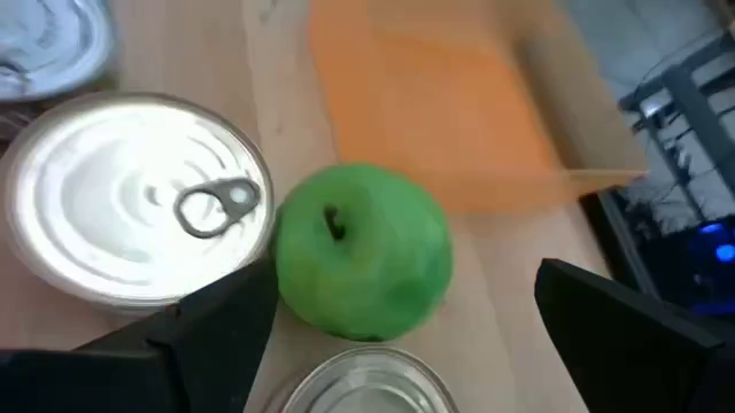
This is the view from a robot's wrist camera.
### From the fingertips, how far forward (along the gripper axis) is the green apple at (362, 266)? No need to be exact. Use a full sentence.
The forward offset of the green apple at (362, 266) from the gripper's fingertips along the gripper's pointing direction is 2 cm.

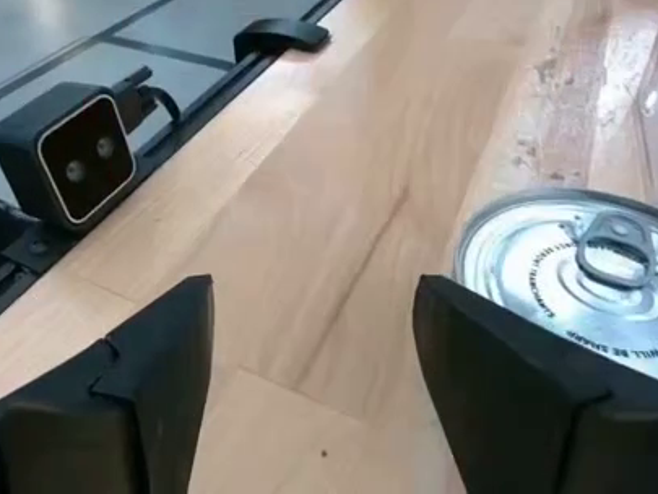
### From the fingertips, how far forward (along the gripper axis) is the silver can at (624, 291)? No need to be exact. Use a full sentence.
The forward offset of the silver can at (624, 291) from the gripper's fingertips along the gripper's pointing direction is 4 cm.

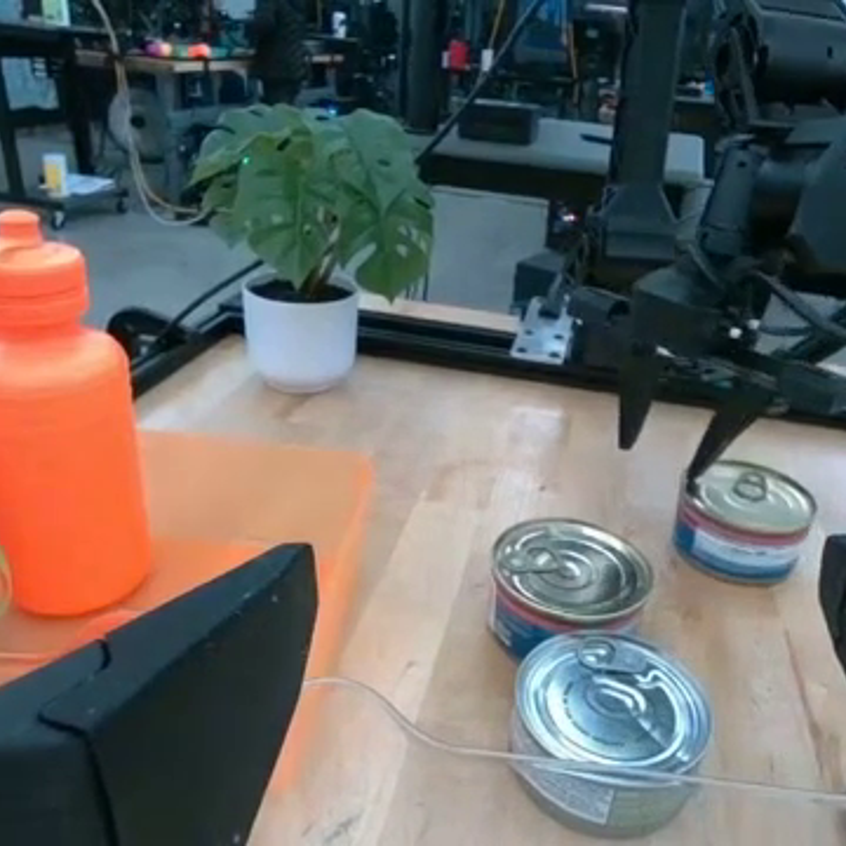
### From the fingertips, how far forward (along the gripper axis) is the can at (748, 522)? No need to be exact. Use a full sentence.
The forward offset of the can at (748, 522) from the gripper's fingertips along the gripper's pointing direction is 32 cm.

